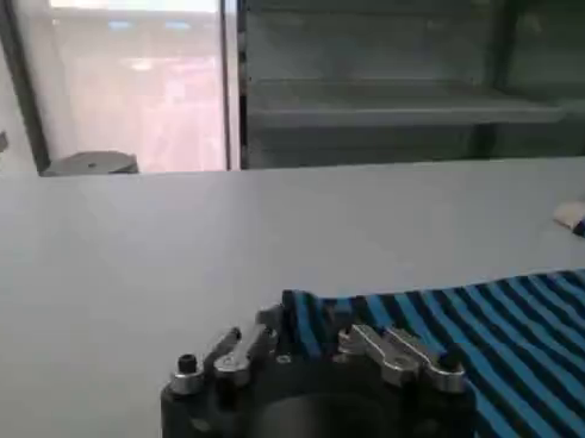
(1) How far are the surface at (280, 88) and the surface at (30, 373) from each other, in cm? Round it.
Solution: My estimate is 110 cm.
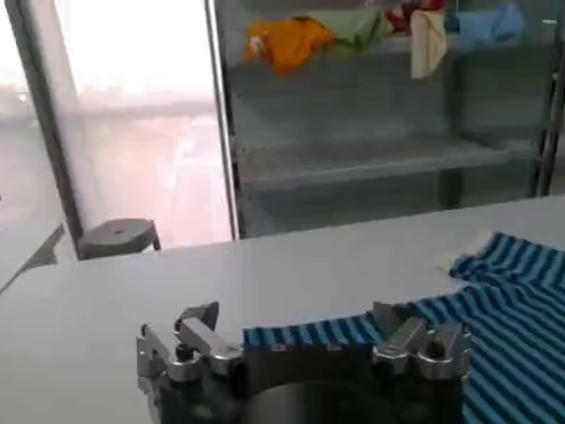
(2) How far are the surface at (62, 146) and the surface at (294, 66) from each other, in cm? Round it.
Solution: My estimate is 108 cm.
